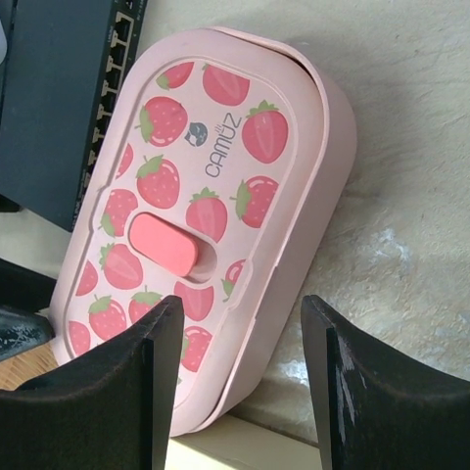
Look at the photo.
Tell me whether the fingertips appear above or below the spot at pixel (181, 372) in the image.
above
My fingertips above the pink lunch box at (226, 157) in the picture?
nope
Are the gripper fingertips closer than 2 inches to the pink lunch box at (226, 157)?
nope
